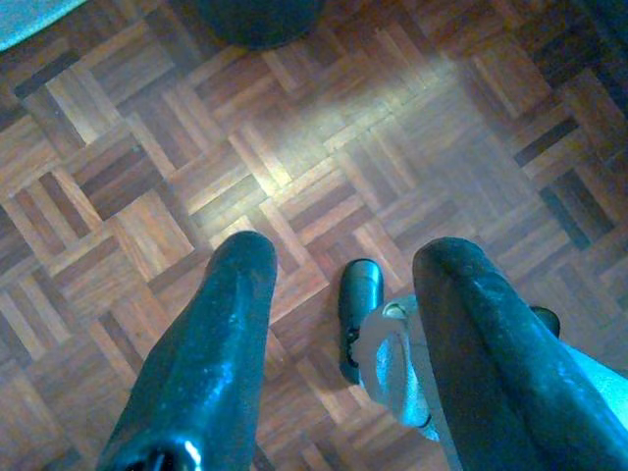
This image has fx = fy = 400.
<question>what depth is point (306,439) at
Use inches. Just the number.</question>
<answer>25.4</answer>
<question>How far is point (281,367) from me, looking through this camera in inches? Just the number.</question>
<answer>25.6</answer>
<question>What distance separates point (568,199) from the camera in inches? Just the number.</question>
<answer>26.2</answer>
<question>At what distance from the camera does point (51,200) appear in inches? Just the number.</question>
<answer>26.2</answer>
